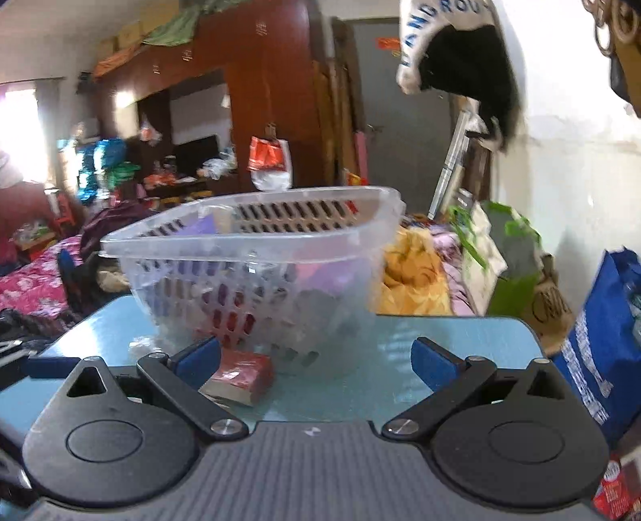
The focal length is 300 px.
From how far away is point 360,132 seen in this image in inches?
96.63

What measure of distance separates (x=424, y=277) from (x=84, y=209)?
348.4 cm

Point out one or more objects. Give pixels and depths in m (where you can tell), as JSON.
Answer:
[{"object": "blue bag", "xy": [602, 349]}, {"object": "red-topped box", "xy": [240, 379], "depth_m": 0.206}, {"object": "red packet", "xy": [619, 490]}, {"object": "basket", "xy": [256, 236], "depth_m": 0.175}]

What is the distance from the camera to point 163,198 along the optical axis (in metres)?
2.71

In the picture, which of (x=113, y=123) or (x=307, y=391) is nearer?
(x=307, y=391)

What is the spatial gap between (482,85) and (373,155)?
5.292 ft

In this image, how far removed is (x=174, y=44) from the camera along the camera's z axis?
80.71 inches

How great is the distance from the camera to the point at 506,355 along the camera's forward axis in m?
0.22

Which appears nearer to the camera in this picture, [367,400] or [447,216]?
[367,400]

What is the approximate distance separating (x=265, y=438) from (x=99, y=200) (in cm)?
342.1

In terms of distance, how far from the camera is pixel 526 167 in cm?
88.7

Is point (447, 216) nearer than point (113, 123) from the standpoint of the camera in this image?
Yes

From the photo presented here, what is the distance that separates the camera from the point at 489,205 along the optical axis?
28.06 inches

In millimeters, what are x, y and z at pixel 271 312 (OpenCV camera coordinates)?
(-35, 37, 210)

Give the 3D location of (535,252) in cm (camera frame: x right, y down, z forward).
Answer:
(51.4, -2.2, 58.5)

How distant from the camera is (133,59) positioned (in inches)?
86.80

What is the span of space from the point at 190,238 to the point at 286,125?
7.561 ft

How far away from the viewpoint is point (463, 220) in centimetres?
72.2
